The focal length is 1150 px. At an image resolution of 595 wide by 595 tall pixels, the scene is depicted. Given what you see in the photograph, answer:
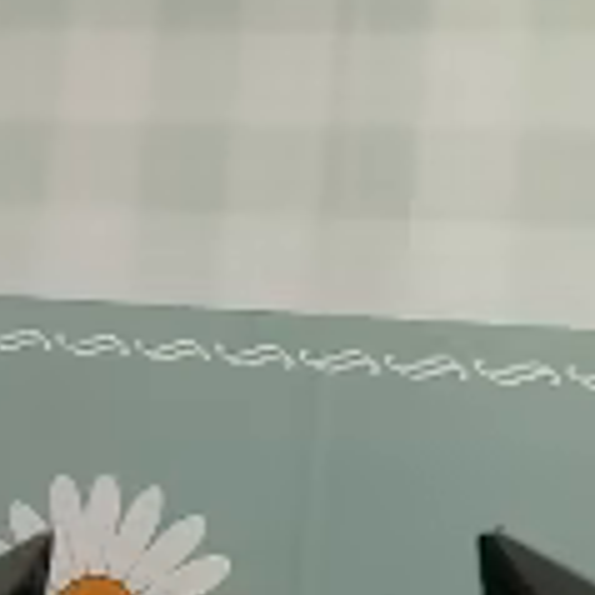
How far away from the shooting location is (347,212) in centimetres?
47.2

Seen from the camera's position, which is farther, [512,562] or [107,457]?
[107,457]

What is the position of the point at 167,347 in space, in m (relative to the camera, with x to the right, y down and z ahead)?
(-0.054, 0.021, 0.476)

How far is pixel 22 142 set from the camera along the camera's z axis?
0.504 m

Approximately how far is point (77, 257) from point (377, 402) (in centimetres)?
14.3

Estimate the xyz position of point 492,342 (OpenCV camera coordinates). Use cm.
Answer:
(7.6, 1.8, 45.2)

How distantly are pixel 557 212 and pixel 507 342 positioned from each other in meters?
0.055

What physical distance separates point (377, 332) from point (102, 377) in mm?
117

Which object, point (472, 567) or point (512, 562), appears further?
point (472, 567)

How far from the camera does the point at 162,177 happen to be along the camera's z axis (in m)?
0.488

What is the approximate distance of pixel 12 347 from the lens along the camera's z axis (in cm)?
48.9

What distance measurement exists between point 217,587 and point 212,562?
0.010 m

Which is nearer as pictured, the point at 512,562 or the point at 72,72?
the point at 512,562

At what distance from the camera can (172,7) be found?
0.501m

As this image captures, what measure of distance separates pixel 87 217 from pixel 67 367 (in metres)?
0.065

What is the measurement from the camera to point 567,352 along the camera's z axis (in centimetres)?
44.7

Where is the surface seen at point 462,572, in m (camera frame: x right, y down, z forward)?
(0.064, 0.106, 0.441)

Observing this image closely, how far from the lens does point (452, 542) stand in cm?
44.4

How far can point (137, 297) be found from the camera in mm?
482

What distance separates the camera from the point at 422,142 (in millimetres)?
472

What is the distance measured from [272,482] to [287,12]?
0.198m
